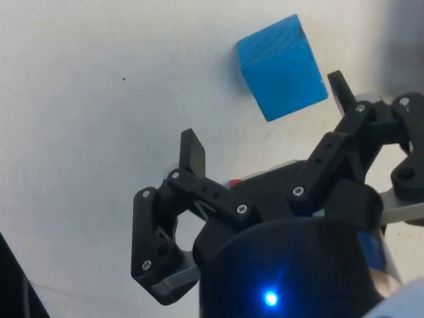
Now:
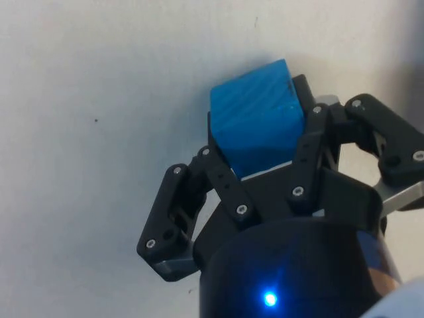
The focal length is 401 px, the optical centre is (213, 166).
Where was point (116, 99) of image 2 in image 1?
[141, 60]
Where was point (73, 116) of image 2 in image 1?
[104, 75]
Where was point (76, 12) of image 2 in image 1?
out of view
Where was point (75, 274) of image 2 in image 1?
[97, 225]
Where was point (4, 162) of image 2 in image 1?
[42, 116]
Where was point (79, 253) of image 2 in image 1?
[102, 204]
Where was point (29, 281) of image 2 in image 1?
[56, 231]
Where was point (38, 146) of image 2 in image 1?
[73, 102]
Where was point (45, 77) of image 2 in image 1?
[82, 39]
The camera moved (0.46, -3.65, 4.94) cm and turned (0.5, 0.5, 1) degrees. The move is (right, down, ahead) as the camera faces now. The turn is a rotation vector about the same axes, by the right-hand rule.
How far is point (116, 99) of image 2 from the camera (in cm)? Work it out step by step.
Match in image 1: (141, 60)
Lens distortion: small
Corrected for the turn = (141, 60) rotated by (-0.5, -0.5, -1) degrees = (136, 65)
Shift in y = 65 - 99 = -34 px
Pixels from centre = 65 - 166 = -101 px
Depth = (focal length · move down - pixels from centre · move ahead) / shift = (401 · (-3.65) - (-101) · 4.94) / (-34) = (-1463.65 - (-498.94)) / (-34) = -964.71 / (-34) = 28.4 cm
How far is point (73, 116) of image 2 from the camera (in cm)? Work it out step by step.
Match in image 1: (104, 75)
Lens distortion: small
Corrected for the turn = (104, 75) rotated by (-0.5, -0.5, -1) degrees = (99, 80)
Shift in y = 80 - 116 = -36 px
Pixels from centre = 80 - 166 = -86 px
Depth = (focal length · move down - pixels from centre · move ahead) / shift = (401 · (-3.65) - (-86) · 4.94) / (-36) = (-1463.65 - (-424.84)) / (-36) = -1038.81 / (-36) = 28.9 cm
